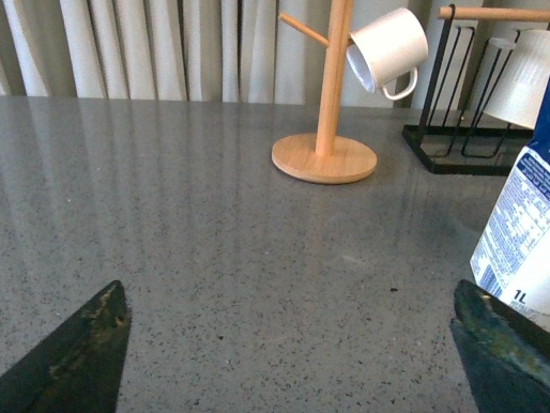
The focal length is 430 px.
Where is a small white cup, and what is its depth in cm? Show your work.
Position in the image: (388, 50)
Edge pixels: (355, 76), (426, 39)
Size in the image = sqrt((426 - 355)**2 + (76 - 39)**2) = 80 px
Physical size ~ 8.4 cm
Depth = focal length * physical size / size in the image = 430 * 8.4 / 80 = 45.1 cm
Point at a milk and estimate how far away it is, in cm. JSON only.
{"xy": [544, 202], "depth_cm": 26.7}
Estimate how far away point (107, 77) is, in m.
0.71
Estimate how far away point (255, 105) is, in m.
0.73
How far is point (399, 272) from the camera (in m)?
0.35
